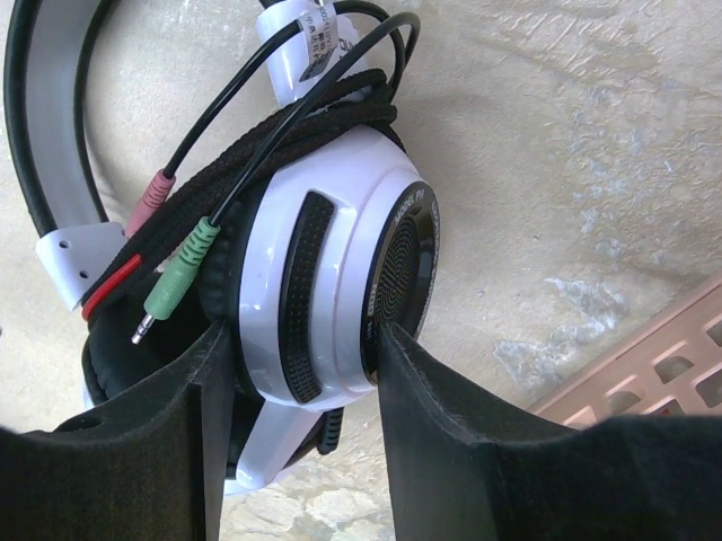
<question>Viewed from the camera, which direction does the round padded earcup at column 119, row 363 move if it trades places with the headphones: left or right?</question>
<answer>Right.</answer>
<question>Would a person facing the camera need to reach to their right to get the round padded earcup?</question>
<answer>Yes.</answer>
